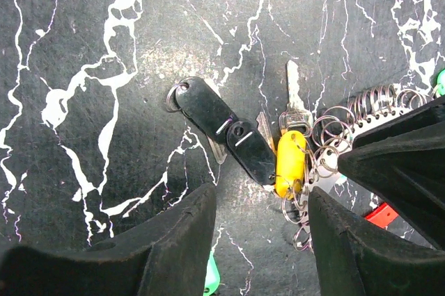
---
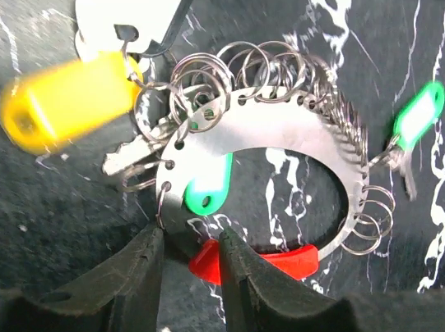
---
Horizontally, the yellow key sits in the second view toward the left.
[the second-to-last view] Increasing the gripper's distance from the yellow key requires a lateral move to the left.
